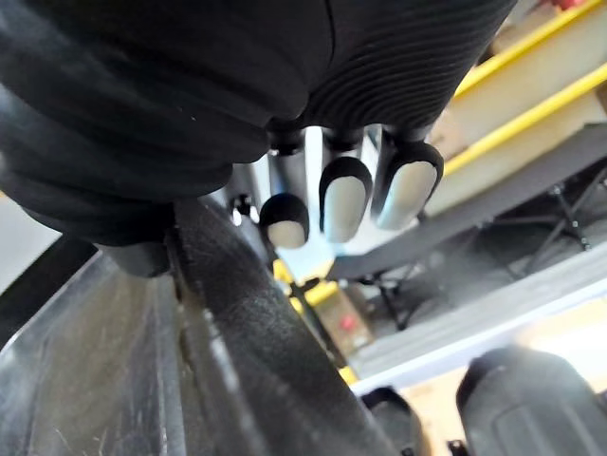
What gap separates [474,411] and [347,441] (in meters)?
0.296

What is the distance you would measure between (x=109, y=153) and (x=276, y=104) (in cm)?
3.4

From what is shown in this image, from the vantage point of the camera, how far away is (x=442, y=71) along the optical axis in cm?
6.9

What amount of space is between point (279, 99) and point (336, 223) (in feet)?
0.218

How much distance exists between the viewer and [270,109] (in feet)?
0.207

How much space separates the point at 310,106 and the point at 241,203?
97mm

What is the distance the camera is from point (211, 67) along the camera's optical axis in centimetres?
4.9

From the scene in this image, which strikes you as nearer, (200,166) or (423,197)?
(200,166)

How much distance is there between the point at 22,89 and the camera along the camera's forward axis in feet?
0.144

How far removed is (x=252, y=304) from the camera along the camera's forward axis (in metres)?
0.082

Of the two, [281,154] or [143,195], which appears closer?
[143,195]

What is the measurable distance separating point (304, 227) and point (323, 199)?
0.047ft

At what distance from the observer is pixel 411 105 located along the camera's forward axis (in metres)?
0.080

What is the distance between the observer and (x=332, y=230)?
0.123m

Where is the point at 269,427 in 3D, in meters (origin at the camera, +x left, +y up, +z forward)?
(0.006, -0.042, 0.065)

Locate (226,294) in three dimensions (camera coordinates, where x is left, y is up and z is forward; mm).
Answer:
(18, -14, 76)

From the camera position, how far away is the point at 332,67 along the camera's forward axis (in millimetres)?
64

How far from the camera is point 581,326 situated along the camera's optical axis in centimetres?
35.8

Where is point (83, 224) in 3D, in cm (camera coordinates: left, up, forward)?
(5.0, 0.3, 6.8)

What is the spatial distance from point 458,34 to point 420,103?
0.021 m

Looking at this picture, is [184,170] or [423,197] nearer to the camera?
[184,170]
